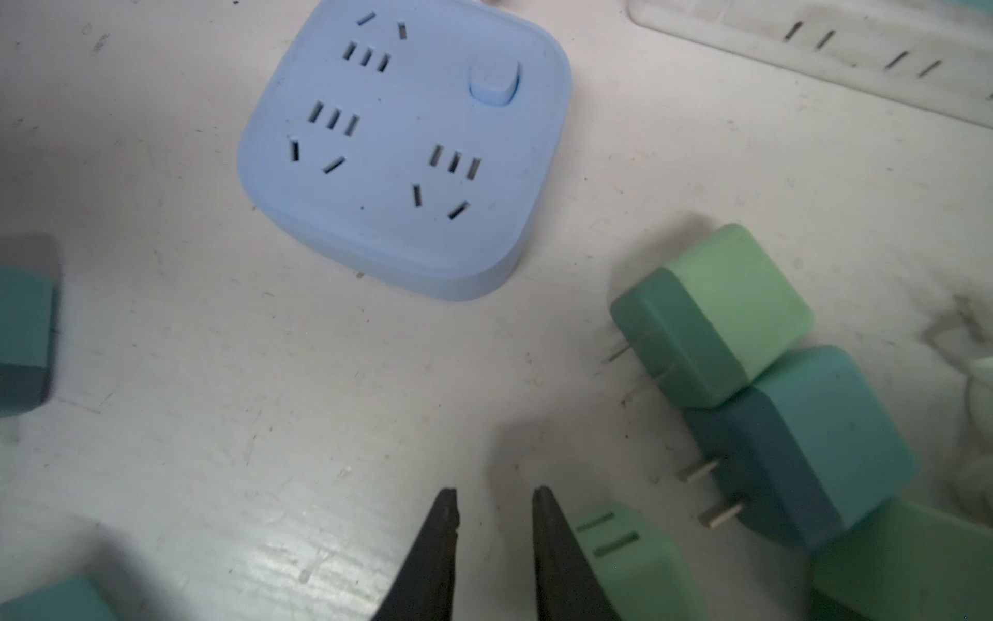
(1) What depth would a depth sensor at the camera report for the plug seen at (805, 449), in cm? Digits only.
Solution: 10
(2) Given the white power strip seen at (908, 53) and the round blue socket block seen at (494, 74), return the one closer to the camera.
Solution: round blue socket block
